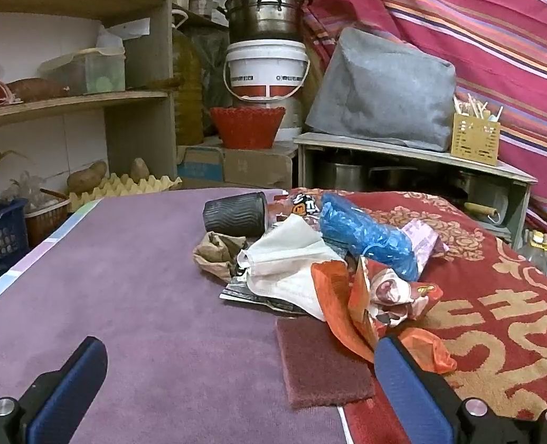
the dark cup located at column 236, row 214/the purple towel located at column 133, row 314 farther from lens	The dark cup.
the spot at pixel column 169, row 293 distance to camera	29.6 cm.
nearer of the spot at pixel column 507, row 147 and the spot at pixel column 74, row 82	The spot at pixel column 74, row 82.
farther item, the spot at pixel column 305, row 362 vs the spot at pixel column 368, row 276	The spot at pixel column 368, row 276.
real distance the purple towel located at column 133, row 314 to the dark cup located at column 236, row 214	18.1 cm.
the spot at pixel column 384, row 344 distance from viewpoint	10.8 cm.
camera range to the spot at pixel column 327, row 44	119.4 cm.
